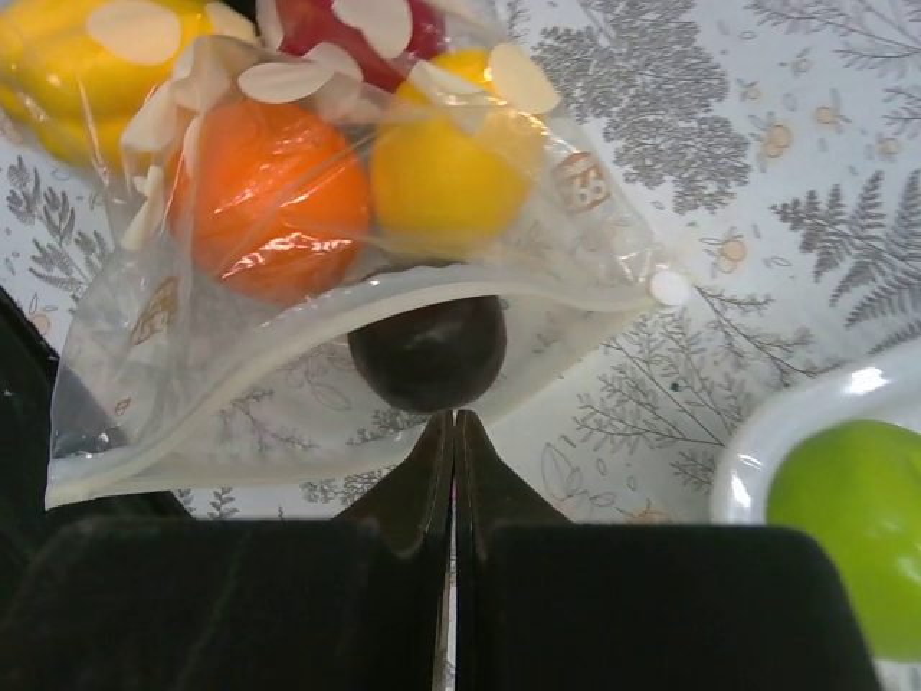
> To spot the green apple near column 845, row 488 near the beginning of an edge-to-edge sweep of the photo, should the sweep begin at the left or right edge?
right
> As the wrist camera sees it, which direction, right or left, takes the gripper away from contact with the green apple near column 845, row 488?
left
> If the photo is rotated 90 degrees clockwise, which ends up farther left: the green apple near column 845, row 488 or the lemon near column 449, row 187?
the green apple
